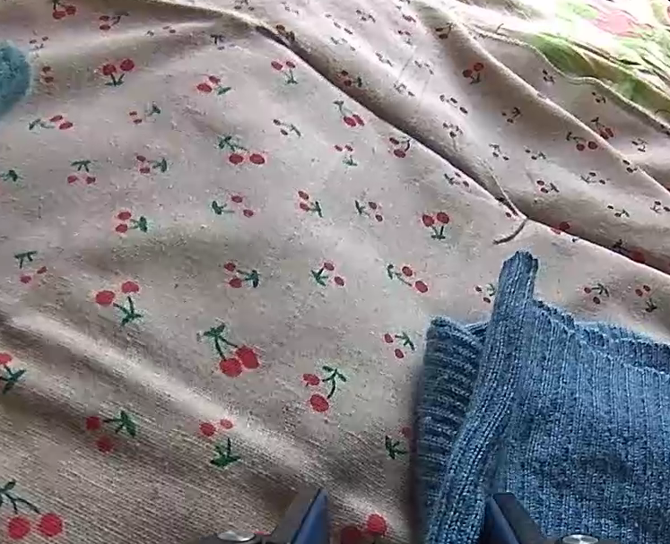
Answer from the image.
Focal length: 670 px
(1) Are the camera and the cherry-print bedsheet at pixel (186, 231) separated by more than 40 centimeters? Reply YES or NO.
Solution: NO.
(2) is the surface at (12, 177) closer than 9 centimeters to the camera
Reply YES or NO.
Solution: NO.
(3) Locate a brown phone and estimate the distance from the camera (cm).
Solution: There isn't a brown phone in this view.
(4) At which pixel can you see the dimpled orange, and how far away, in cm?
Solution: I don't see the dimpled orange anywhere in the frame.
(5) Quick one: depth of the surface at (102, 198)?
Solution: Approximately 21.8 centimeters.
